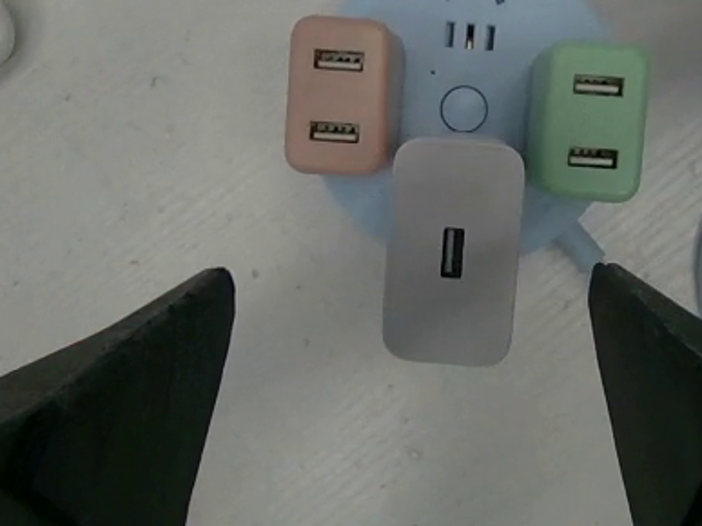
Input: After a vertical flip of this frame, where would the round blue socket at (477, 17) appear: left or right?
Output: right
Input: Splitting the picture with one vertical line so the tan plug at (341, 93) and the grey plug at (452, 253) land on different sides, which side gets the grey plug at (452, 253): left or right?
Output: right
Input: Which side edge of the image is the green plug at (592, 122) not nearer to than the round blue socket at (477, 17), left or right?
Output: left
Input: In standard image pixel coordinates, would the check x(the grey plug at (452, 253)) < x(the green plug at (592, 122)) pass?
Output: yes
